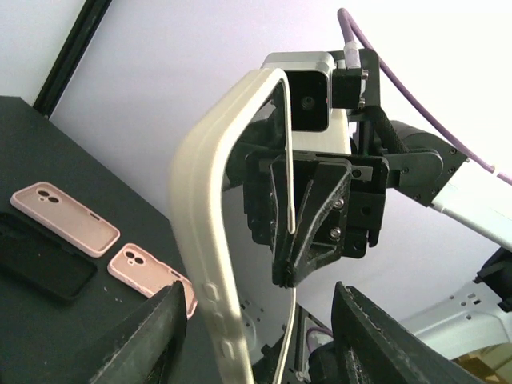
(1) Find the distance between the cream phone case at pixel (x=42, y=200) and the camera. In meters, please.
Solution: 0.483 meters.
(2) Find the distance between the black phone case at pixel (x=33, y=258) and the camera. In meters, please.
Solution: 0.399 meters.
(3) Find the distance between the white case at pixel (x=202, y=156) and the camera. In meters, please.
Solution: 0.063 meters.
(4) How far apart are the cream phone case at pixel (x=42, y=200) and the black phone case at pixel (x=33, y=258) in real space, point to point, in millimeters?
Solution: 120 millimeters.
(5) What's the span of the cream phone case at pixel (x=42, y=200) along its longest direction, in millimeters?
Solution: 154 millimeters.
